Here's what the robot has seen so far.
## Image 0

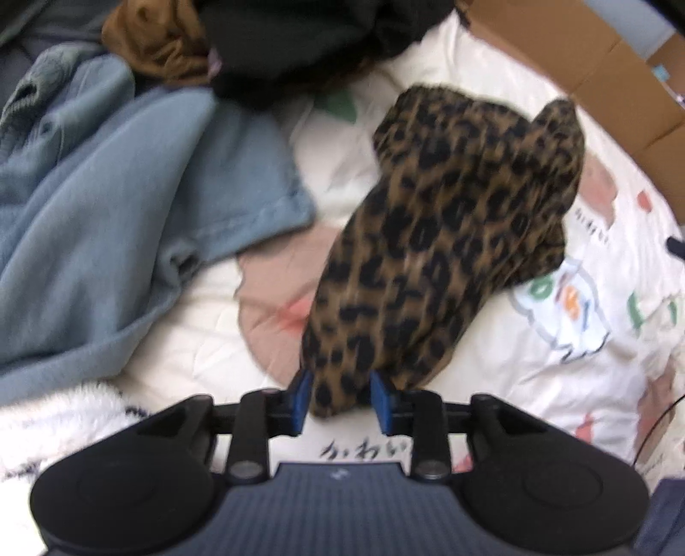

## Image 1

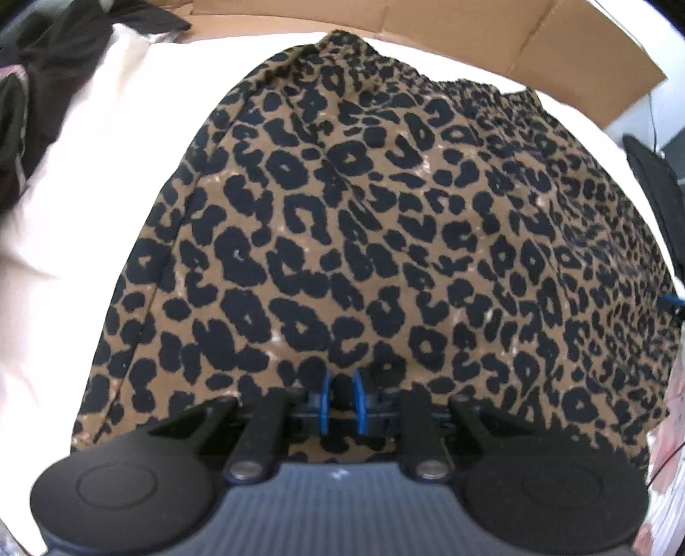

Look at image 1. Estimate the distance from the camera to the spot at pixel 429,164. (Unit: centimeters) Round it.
19 centimeters

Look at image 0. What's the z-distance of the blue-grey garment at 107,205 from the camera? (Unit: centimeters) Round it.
15 centimeters

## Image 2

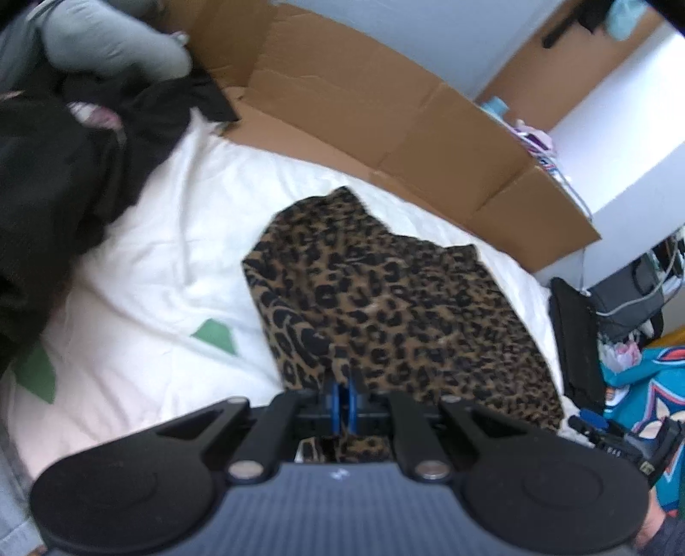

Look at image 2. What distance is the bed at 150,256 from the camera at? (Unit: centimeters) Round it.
26 centimeters

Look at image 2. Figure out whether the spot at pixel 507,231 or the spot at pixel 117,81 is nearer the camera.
the spot at pixel 117,81

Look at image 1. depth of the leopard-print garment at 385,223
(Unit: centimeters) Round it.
18 centimeters

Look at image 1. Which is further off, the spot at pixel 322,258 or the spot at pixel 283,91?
the spot at pixel 283,91

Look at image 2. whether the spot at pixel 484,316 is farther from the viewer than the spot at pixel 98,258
yes

